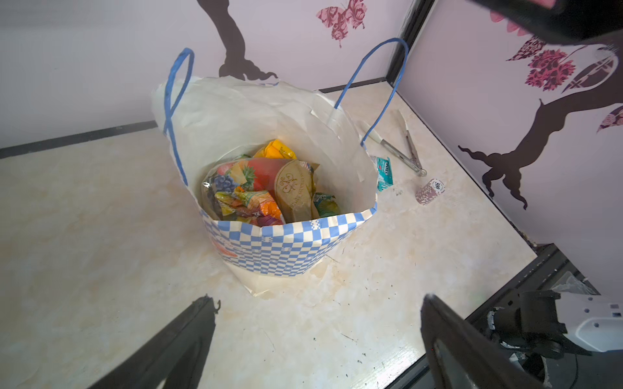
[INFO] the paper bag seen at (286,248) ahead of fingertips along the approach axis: 0.138 m
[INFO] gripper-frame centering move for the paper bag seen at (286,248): left by 0.032 m, then down by 0.091 m
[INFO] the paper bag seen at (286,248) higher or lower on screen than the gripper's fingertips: higher
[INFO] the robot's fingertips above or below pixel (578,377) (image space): above
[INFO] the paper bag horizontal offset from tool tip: left by 0.032 m
